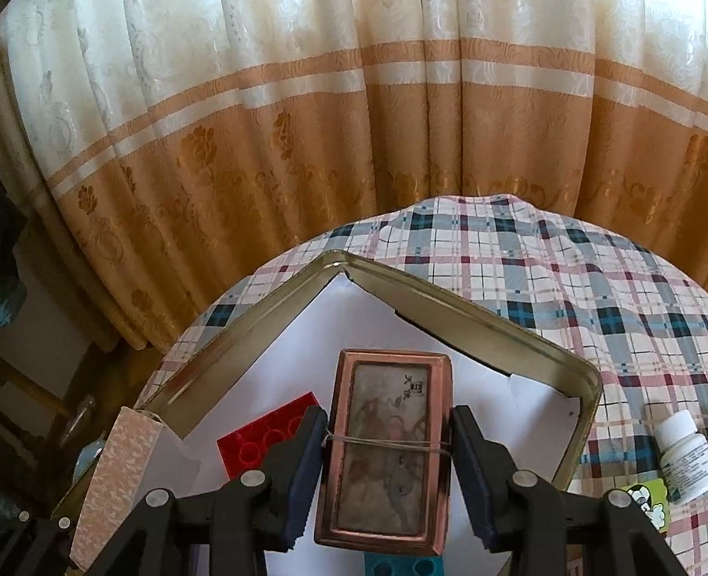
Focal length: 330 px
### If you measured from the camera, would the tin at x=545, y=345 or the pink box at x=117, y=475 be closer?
The pink box.

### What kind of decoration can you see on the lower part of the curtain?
The lower part of the curtain has a floral pattern on it.

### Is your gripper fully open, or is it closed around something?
It is closed around something, with a finger against each side of it.

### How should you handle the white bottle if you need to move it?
Grip it gently around its body rather than by the cap, so that the cap doesn't come off and the bottle isn't crushed.

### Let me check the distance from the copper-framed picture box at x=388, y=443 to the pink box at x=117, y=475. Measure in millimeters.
109 mm.

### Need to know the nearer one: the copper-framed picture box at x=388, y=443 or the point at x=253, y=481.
The point at x=253, y=481.

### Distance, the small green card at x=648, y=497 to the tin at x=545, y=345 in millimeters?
106 mm.

